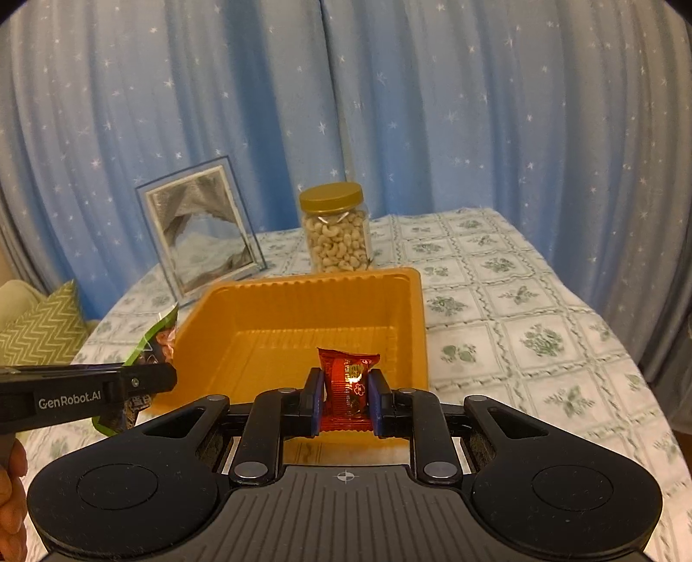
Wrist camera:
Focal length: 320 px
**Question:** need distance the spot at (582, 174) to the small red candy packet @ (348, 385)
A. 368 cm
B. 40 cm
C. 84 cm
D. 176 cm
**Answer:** C

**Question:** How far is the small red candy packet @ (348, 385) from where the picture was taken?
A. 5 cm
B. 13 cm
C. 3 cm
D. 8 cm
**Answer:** B

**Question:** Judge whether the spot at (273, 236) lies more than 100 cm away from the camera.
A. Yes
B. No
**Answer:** B

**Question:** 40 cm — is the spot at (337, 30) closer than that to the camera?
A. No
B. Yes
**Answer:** A

